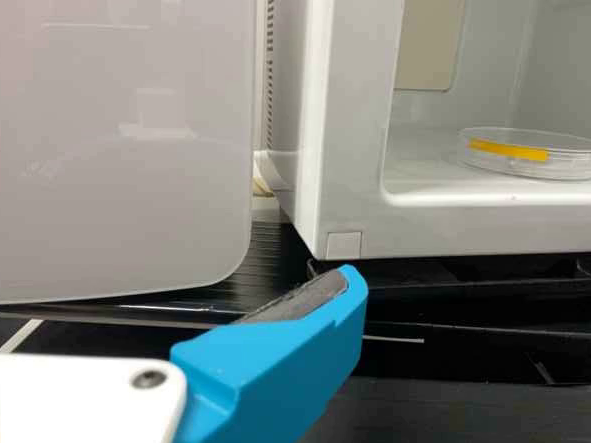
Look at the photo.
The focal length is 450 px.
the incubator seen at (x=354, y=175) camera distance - 22.8 centimeters
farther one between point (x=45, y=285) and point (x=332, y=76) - Point (x=45, y=285)
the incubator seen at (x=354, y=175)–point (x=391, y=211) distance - 2.8 centimeters
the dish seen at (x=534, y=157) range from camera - 27.8 centimeters
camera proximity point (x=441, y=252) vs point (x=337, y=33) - Point (x=337, y=33)
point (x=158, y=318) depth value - 27.2 centimeters
